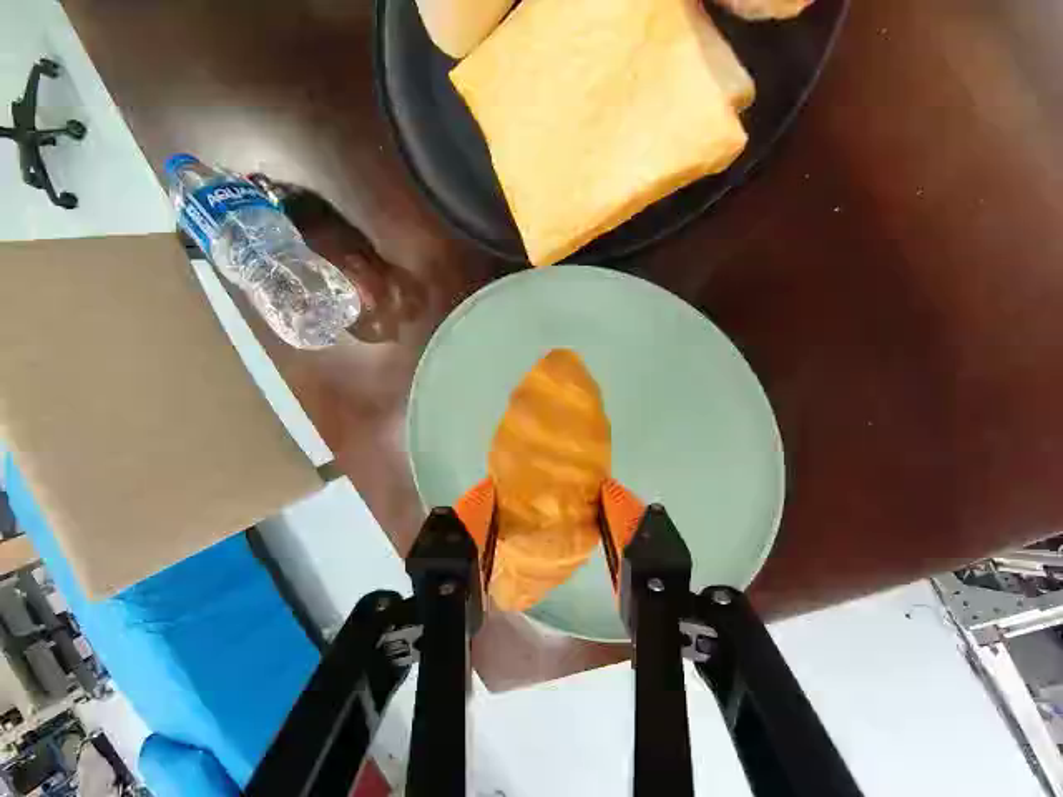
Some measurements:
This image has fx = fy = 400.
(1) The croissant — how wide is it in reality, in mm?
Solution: 52 millimeters
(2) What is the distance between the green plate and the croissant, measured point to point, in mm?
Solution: 109 millimeters
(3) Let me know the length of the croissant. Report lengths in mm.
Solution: 109 millimeters
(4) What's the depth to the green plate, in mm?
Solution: 230 millimeters
